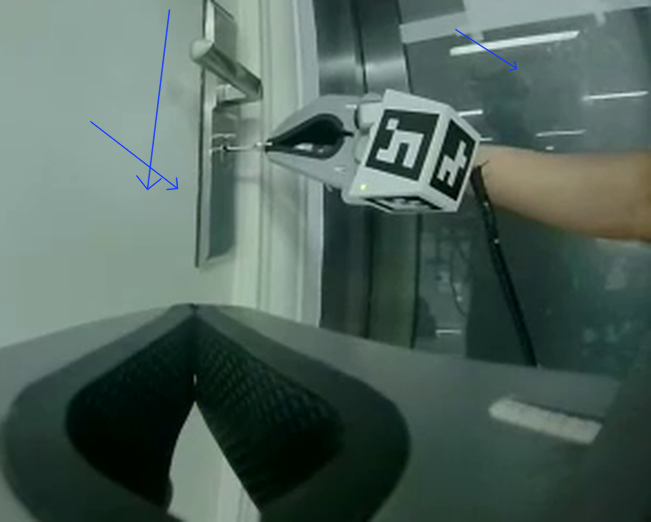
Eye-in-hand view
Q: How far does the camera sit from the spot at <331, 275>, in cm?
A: 72 cm.
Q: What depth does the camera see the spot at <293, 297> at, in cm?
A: 51 cm.
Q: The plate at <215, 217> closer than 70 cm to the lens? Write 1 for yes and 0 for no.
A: 1
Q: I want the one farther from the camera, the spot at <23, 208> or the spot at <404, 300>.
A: The spot at <404, 300>.
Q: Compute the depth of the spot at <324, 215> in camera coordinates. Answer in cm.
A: 70 cm.
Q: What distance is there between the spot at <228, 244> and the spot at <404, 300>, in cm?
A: 51 cm.
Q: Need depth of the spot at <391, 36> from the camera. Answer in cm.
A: 70 cm.
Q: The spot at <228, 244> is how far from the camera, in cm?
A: 40 cm.
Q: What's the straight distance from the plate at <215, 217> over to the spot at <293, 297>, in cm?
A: 19 cm.
